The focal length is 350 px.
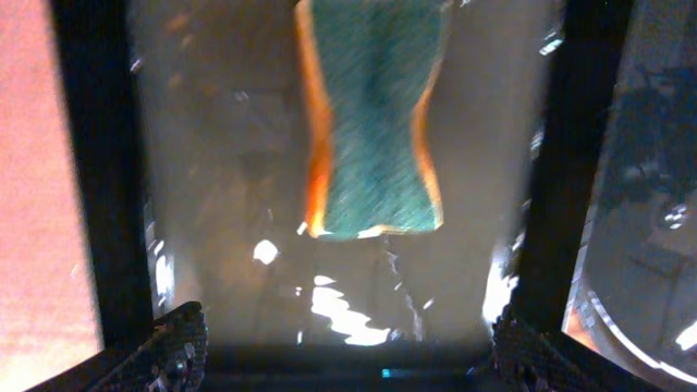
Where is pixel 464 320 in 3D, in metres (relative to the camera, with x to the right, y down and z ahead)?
(0.060, 0.065, 0.186)

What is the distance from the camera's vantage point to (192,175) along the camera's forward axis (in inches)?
6.03

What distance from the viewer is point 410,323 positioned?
184 millimetres

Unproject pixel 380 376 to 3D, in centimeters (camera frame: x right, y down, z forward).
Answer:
(1.6, 9.5, 18.7)

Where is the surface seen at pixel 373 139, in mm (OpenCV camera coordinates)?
(8, -21, 131)

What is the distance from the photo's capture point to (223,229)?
0.528ft

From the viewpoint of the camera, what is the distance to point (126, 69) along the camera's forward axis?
5.34 inches

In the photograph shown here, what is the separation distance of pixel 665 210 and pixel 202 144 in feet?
0.751

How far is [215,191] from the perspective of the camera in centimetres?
15.6

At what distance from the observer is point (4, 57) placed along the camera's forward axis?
138mm

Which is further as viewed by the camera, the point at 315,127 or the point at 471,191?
the point at 471,191

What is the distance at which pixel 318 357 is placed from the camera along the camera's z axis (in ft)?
0.607

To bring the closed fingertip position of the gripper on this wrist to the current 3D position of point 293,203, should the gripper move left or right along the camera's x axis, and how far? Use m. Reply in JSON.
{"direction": "left", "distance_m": 0.025}

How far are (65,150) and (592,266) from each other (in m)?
0.257

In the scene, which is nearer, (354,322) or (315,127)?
(315,127)

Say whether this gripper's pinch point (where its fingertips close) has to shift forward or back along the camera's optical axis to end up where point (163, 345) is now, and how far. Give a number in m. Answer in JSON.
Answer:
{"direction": "back", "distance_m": 0.020}

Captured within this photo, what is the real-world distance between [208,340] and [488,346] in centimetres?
14.8

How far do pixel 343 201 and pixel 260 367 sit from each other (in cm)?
10.8

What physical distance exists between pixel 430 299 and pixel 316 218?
0.082 m

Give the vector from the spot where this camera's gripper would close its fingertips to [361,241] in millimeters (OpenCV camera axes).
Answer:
(6, -13, 74)

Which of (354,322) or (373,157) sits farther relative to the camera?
(354,322)

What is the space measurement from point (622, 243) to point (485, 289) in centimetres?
7.6

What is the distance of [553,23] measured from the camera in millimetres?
150

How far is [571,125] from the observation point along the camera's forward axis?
146mm

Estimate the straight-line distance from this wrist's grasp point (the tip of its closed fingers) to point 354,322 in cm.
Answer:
9.1
